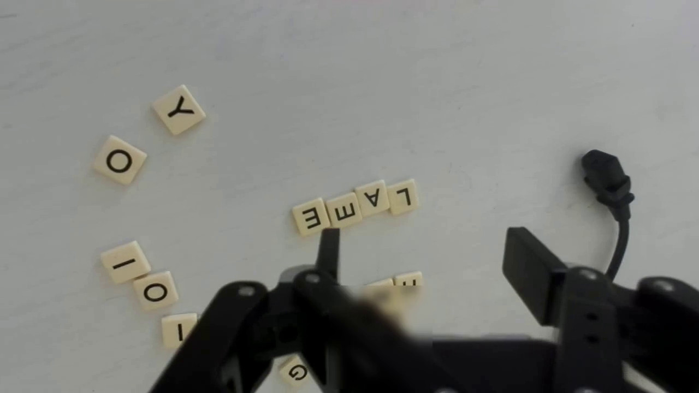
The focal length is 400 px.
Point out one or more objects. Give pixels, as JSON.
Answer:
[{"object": "black cord", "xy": [620, 234]}]

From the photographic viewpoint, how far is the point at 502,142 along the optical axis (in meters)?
0.262

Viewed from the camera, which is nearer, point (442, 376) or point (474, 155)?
point (442, 376)

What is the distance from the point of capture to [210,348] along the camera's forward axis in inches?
3.57

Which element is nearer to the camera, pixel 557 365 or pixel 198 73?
pixel 557 365

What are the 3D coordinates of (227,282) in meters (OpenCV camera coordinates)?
(-0.072, 0.048, 0.231)

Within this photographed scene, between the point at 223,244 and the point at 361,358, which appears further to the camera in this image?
the point at 223,244

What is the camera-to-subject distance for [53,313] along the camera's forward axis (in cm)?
20.9

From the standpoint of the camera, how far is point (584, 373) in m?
0.075

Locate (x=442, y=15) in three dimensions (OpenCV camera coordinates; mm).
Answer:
(51, -105, 229)

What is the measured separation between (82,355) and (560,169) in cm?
31.7

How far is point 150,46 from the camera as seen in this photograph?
191 millimetres

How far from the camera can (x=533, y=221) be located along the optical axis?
286 millimetres

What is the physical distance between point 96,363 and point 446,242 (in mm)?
219

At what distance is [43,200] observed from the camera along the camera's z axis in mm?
194

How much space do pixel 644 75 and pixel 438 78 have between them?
0.159 meters

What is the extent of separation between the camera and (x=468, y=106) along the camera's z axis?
9.75 inches

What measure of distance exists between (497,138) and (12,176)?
0.868 feet
